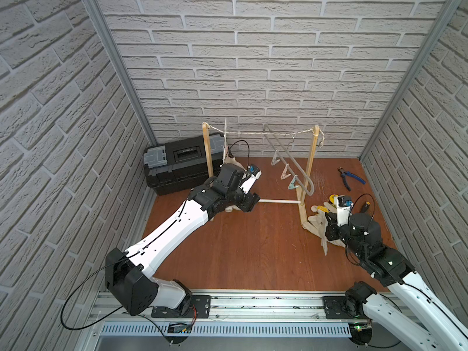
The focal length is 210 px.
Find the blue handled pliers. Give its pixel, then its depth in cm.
(343, 173), 114.0 cm
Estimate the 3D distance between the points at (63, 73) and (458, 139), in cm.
122.2
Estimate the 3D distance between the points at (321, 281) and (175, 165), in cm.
77.3
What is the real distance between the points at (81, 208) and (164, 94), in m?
0.586
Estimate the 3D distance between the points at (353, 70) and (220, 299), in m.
1.055
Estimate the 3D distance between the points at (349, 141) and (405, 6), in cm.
59.7
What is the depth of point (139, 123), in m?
1.047
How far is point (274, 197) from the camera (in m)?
1.054
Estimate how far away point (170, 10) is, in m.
0.730
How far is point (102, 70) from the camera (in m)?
0.777
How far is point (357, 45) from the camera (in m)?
0.814
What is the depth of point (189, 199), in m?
0.520
